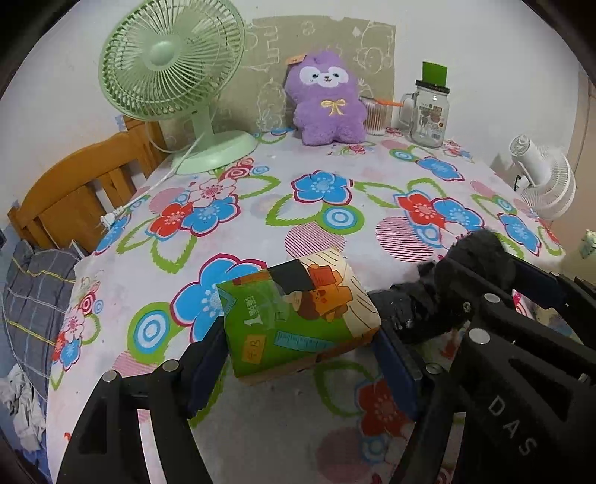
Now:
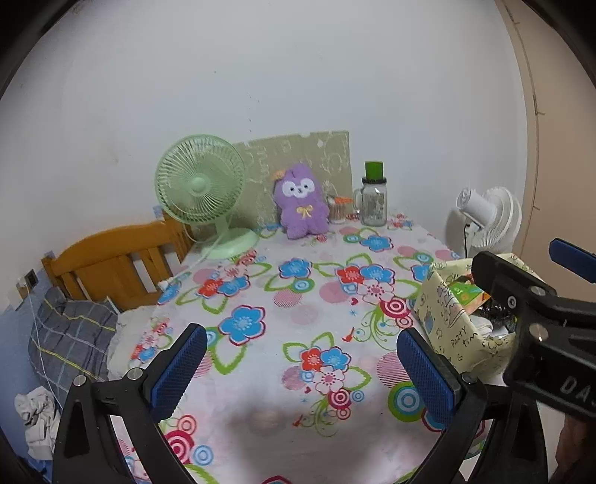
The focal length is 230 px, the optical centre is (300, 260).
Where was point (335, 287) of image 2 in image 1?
[403, 228]
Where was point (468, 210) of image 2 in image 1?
[524, 160]
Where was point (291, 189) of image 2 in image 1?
[314, 76]
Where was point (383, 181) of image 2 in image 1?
[444, 90]
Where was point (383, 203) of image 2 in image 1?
[438, 119]
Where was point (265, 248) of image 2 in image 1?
[268, 155]
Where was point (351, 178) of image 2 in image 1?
[393, 83]
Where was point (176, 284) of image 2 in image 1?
[126, 216]
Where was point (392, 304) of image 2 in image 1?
hidden
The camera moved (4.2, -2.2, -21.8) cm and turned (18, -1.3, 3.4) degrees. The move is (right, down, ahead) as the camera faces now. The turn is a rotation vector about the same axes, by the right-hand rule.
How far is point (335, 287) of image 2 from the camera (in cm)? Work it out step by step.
Match in image 1: (403, 228)
Lens distortion: too large to triangulate
Estimated depth ≈ 42.9 cm
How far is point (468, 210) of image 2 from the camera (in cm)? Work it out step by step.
Match in image 1: (524, 160)
Lens distortion: too large to triangulate
Estimated depth ≈ 64.4 cm
